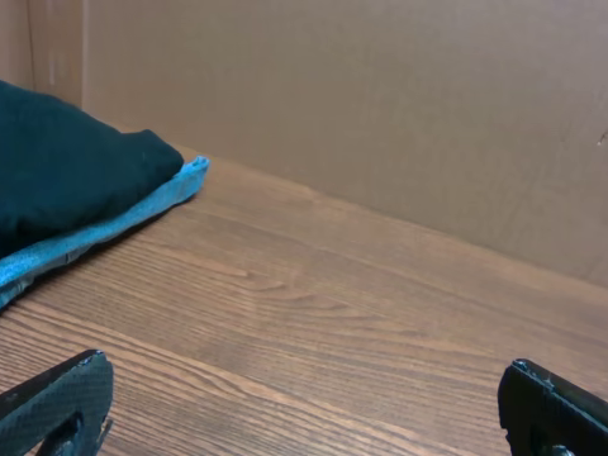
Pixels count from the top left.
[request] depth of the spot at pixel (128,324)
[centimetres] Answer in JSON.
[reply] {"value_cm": 31.4}
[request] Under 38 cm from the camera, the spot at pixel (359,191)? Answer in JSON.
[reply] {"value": false}
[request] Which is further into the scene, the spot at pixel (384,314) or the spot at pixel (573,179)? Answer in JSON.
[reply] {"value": "spot at pixel (573,179)"}
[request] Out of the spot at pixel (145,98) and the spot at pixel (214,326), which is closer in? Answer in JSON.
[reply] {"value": "spot at pixel (214,326)"}
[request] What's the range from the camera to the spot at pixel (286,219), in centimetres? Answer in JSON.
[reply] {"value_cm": 52.6}
